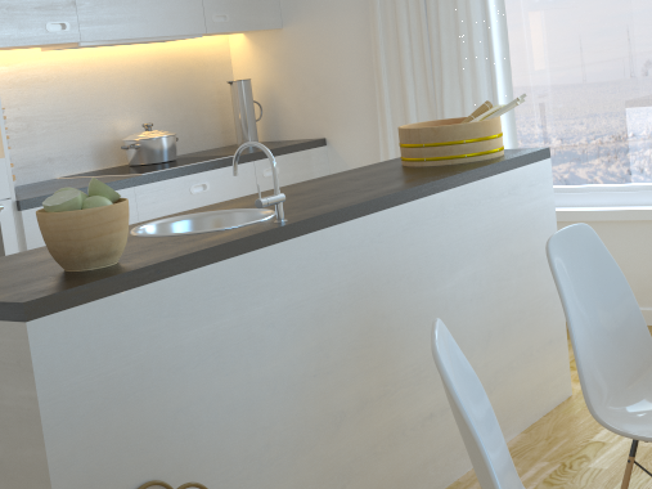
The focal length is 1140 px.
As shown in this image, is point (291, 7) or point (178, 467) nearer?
point (178, 467)

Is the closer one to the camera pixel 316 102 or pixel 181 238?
pixel 181 238

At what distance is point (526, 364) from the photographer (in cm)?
401

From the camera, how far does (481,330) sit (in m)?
3.75

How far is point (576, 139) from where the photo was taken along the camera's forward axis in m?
5.29

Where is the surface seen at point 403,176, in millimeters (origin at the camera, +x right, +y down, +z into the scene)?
(254, -222, 3729)

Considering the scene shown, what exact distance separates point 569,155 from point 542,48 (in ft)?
1.71

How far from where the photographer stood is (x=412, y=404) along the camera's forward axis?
3410 mm

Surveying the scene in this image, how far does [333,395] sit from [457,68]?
2.67 metres

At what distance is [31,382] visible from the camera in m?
2.31

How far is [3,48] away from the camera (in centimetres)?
475

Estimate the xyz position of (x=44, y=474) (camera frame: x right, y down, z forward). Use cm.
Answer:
(-57, 46, 235)

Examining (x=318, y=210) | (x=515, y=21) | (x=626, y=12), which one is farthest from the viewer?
(x=515, y=21)

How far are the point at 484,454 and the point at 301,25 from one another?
14.9 feet

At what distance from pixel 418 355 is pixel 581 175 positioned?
2.19m

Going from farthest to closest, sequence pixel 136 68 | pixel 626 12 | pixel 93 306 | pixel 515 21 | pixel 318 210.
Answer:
pixel 136 68 → pixel 515 21 → pixel 626 12 → pixel 318 210 → pixel 93 306

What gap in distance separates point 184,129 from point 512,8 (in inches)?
72.7

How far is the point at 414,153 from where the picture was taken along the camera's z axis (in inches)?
158

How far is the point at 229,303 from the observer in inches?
109

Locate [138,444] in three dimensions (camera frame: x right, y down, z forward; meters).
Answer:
(-0.41, 0.44, 2.53)

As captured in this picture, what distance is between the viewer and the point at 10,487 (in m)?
2.42

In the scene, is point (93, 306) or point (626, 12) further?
point (626, 12)

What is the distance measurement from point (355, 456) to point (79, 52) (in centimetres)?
301
